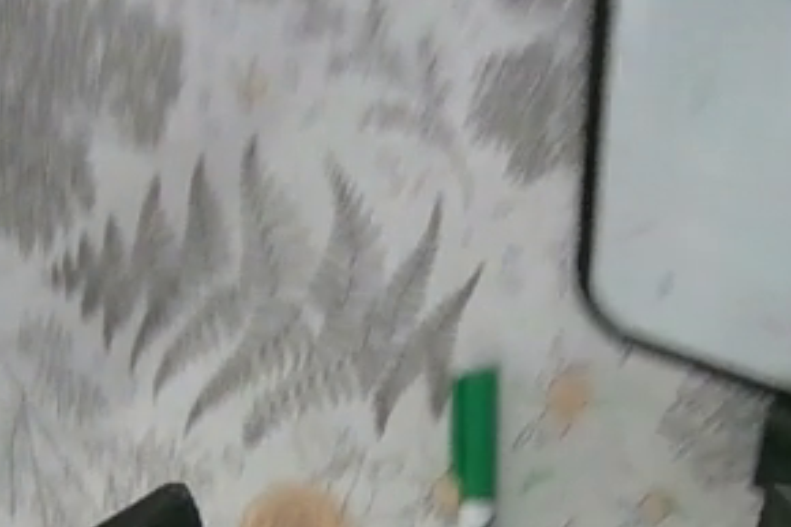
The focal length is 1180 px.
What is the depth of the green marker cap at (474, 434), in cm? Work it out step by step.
Real size: about 3.8 cm
Edges: (474, 372), (474, 498)
Apparent size = 498 - 372 = 126 px
Depth = focal length * real size / apparent size = 1180 * 3.8 / 126 = 35.6 cm
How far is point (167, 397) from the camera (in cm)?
39.0
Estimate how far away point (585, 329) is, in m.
0.36
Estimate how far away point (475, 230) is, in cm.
37.6
